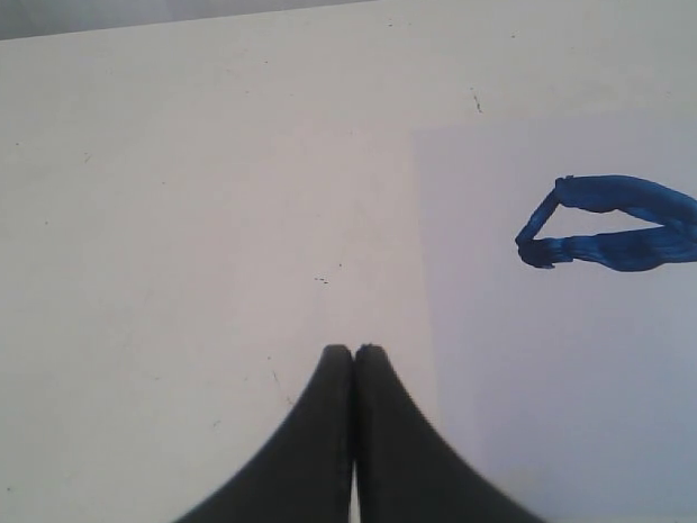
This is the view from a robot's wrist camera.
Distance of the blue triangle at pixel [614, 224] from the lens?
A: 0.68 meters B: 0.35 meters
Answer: B
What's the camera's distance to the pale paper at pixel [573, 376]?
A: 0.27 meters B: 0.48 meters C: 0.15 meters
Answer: A
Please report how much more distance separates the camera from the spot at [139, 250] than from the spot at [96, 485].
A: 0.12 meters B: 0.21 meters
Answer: A
